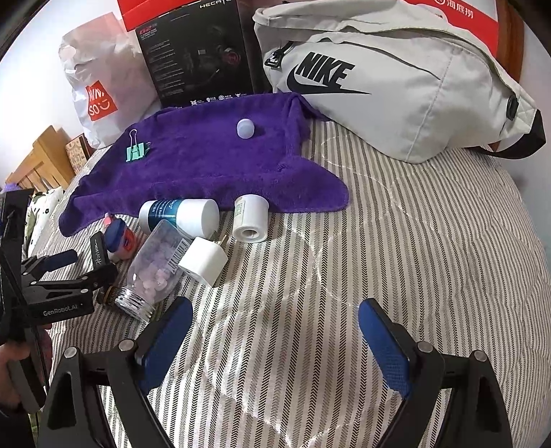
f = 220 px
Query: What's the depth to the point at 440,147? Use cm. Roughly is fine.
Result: 21 cm
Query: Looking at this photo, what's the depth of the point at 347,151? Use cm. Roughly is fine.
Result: 25 cm
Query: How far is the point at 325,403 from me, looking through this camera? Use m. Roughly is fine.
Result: 0.11 m
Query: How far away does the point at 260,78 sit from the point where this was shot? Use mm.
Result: 358 mm
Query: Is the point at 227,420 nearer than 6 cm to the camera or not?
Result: no
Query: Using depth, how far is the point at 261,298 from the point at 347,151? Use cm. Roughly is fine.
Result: 20 cm
